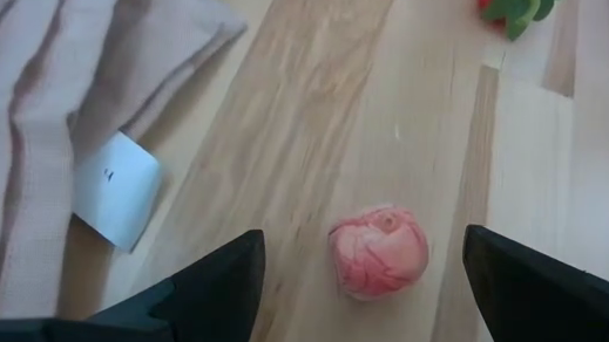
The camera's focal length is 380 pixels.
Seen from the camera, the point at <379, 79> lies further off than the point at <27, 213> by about 49mm.
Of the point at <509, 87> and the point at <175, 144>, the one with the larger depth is the point at <509, 87>.
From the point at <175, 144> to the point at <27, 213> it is 44mm.
